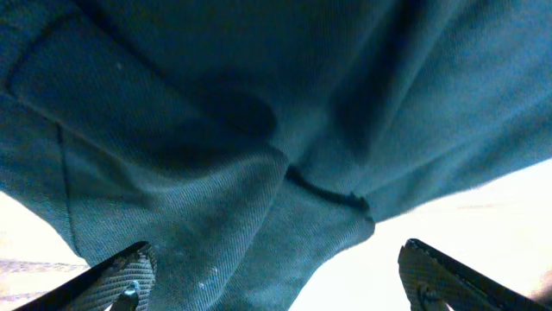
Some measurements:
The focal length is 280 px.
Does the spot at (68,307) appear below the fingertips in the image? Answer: Yes.
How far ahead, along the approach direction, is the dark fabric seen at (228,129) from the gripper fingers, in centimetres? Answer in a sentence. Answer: The gripper's remaining advance to be level with the dark fabric seen at (228,129) is 3.7 centimetres.
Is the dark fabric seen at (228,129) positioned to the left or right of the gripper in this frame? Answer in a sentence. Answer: To reach the dark fabric seen at (228,129), the hand has to go left.
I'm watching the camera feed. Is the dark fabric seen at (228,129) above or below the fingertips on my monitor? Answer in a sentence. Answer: In the photo, the dark fabric seen at (228,129) is above the fingertips.
